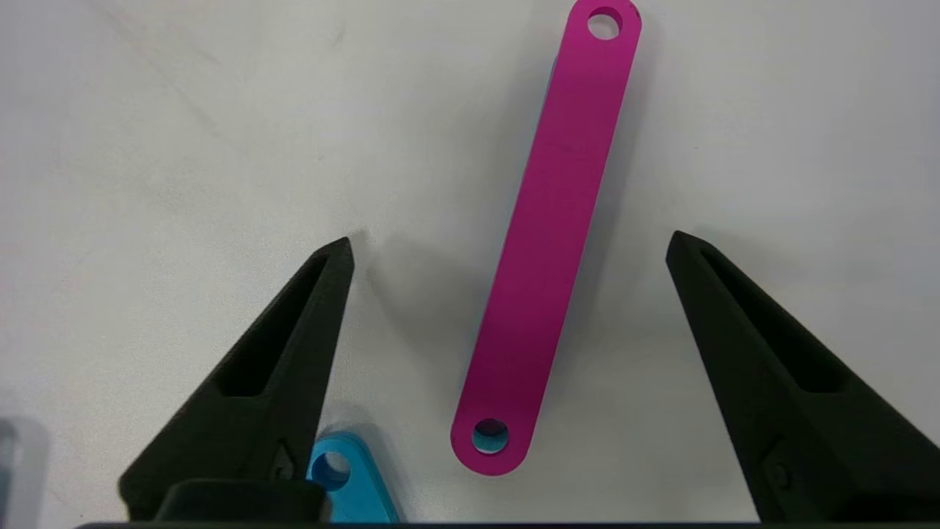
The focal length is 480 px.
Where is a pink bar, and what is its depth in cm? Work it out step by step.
Pixel: (526, 307)
Edge pixels: (510, 224), (583, 245)
Size in pixels = √((583 - 510)² + (245 - 224)²) = 76 px
True size ≈ 2.0 cm
Distance from the camera = focal length × true size / size in pixels = 480 × 2.0 / 76 = 12.6 cm
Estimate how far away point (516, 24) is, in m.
0.142
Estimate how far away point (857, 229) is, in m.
0.134
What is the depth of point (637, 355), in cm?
13.1
